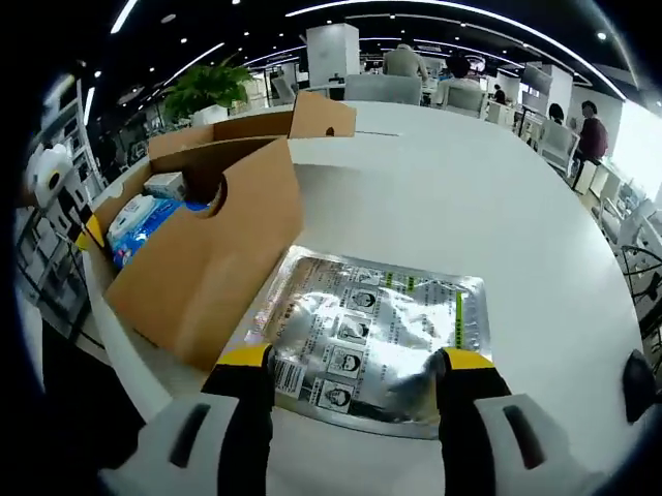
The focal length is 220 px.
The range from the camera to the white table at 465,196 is 9.5 in.
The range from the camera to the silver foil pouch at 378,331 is 5.2 in.
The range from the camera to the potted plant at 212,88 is 19.1 in.
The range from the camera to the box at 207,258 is 3.9 in.
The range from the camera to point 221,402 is 2.0 in.
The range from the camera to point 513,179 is 11.4 in.
